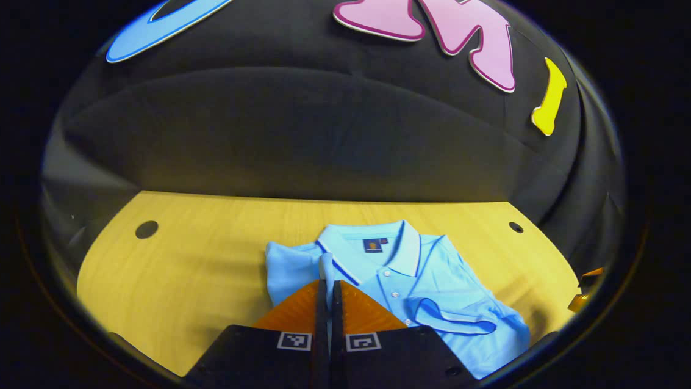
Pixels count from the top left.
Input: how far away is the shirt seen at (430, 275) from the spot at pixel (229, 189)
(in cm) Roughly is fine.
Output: 37 centimetres
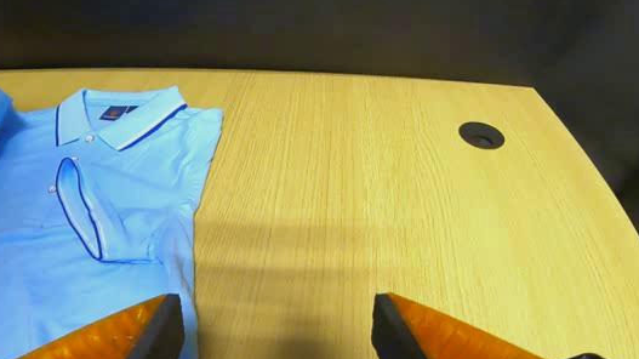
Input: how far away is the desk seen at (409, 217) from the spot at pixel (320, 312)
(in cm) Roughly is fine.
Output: 12 centimetres
